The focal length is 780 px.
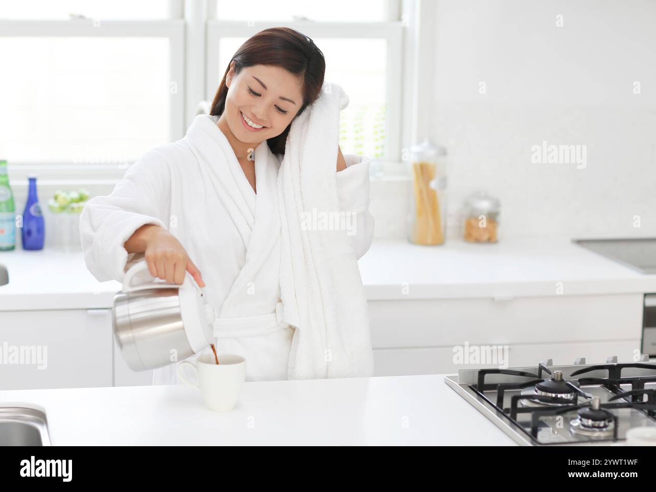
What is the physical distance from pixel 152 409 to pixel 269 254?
19.2 inches

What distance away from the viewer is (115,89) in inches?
111

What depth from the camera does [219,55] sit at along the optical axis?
2836mm

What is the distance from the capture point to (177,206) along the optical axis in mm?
1614

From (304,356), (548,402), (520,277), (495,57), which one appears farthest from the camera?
(495,57)

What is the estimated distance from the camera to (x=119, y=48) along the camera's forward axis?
110 inches

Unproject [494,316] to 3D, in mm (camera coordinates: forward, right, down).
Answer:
(2376, 507, 215)

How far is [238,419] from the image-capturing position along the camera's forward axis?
47.5 inches

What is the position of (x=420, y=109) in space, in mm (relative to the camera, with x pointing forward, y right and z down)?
(2875, 339, -502)

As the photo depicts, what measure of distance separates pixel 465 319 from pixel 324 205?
88 centimetres

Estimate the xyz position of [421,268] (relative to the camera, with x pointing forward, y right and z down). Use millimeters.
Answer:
(2476, 295, 71)

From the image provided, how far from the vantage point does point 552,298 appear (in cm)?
239

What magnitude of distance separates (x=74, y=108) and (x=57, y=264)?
2.19 ft

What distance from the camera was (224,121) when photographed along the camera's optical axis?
1683mm

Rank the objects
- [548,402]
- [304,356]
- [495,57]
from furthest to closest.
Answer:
[495,57] → [304,356] → [548,402]

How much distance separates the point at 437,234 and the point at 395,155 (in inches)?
15.4

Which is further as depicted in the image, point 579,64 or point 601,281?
point 579,64

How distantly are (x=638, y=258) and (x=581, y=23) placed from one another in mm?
913

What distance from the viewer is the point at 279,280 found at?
163 cm

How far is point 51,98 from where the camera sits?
279 cm

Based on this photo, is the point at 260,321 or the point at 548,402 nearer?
the point at 548,402

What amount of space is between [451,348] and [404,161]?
0.92 meters

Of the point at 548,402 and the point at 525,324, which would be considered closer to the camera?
the point at 548,402
